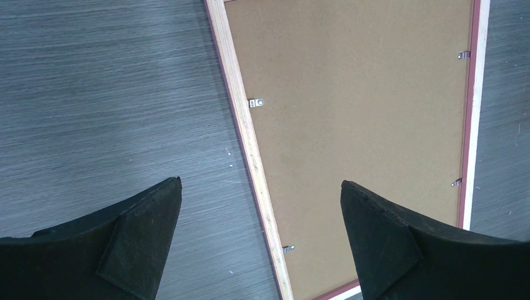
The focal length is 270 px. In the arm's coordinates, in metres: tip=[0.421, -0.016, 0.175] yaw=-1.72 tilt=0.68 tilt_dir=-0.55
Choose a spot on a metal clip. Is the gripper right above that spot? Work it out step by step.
Metal clip: at (254, 102)
Where the gripper would land: (219, 133)
Error right in the picture ≈ 0.038 m
Error up in the picture ≈ 0.033 m
Picture right, in the arm's axes = (cos(yaw), sin(yaw)) = (cos(-1.72), sin(-1.72)) = (-0.149, -0.989)
Picture up, in the arm's axes = (-sin(yaw), cos(yaw)) = (0.989, -0.149)
Move = error right · picture right + error up · picture up = 0.038 · (-0.149, -0.989) + 0.033 · (0.989, -0.149) = (0.027, -0.042) m
New position = tip + move = (0.421, -0.016) + (0.027, -0.042) = (0.448, -0.058) m
Length of the move = √(0.027² + (-0.042)²) = 0.050 m
Lined up (within 0.02 m)? 0.050 ≥ 0.02, so no
